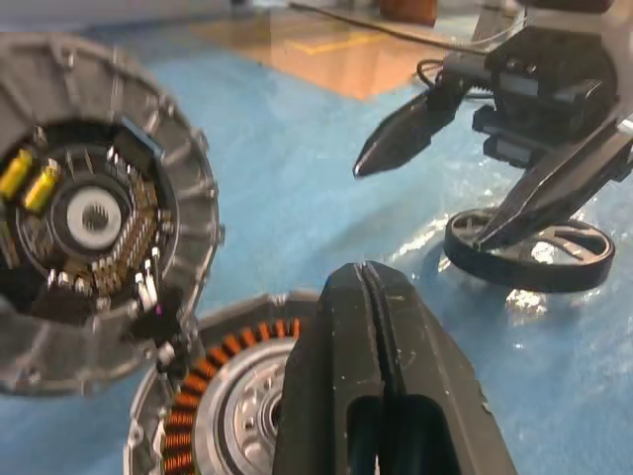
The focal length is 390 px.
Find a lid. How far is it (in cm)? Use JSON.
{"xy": [111, 232], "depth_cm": 11.0}
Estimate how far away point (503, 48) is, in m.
0.177
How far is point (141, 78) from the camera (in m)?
0.111
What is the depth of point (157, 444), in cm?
10.7
